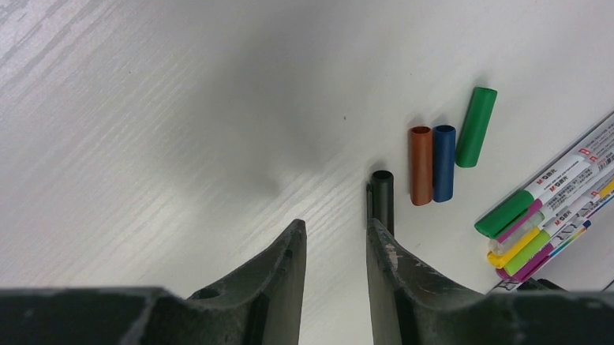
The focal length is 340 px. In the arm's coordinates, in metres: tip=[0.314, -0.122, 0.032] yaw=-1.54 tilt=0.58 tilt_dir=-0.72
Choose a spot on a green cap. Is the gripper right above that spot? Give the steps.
Green cap: pixel (481, 103)
Going straight down, the gripper lands at: (317, 202)
Offset right in the picture ≈ 0.086 m
Offset up in the picture ≈ 0.042 m
Picture right, in the arm's axes = (cos(yaw), sin(yaw)) = (cos(-1.54), sin(-1.54)) = (0.031, -1.000)
Picture up, in the arm's axes = (-sin(yaw), cos(yaw)) = (1.000, 0.031)
Move = offset right × picture right + offset up × picture up = 0.086 × (0.031, -1.000) + 0.042 × (1.000, 0.031) = (0.045, -0.085) m
New position = tip + move = (0.314, -0.122) + (0.045, -0.085) = (0.359, -0.207) m
Length of the move = √(0.045² + (-0.085)²) = 0.096 m
Lined up (within 0.02 m)? 0.096 ≥ 0.02, so no
